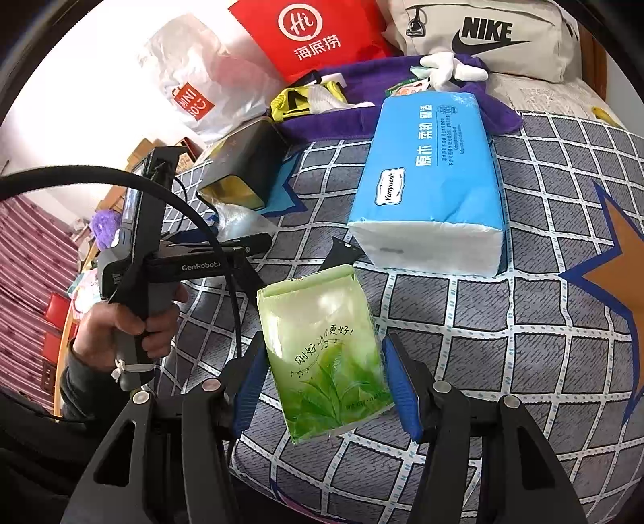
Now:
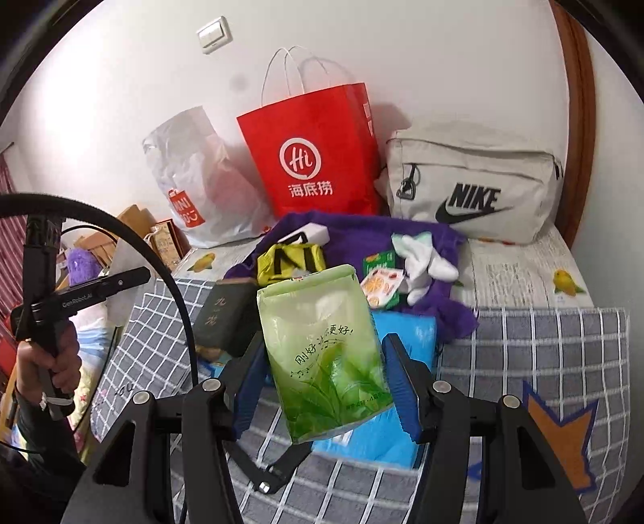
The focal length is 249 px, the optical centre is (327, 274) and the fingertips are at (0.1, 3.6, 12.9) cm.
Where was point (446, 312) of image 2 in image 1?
[486, 106]
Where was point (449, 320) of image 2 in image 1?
[492, 115]
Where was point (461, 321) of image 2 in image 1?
[505, 118]
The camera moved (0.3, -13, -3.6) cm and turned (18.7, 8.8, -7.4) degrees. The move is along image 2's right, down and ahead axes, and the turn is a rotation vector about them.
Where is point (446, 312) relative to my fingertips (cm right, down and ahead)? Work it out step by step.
Match in image 1: (486, 106)
Lens distortion: too large to triangulate
Depth ≈ 27.0 cm
Right of the camera ≈ 14.2 cm
Down from the camera ≈ 4.6 cm
Offset = (right, down, depth) − fingertips = (14.2, 4.6, 27.0) − (0.1, 3.6, 12.9) = (14.1, 1.0, 14.1) cm
Would closing now pinch that exact spot? no
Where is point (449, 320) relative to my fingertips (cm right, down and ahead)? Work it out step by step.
Match in image 1: (492, 115)
Lens distortion: too large to triangulate
Depth ≈ 26.9 cm
Right of the camera ≈ 14.7 cm
Down from the camera ≈ 5.5 cm
Offset = (right, down, depth) − fingertips = (14.7, 5.5, 26.9) − (0.1, 3.6, 12.9) = (14.6, 1.9, 14.0) cm
Would closing now pinch that exact spot? no
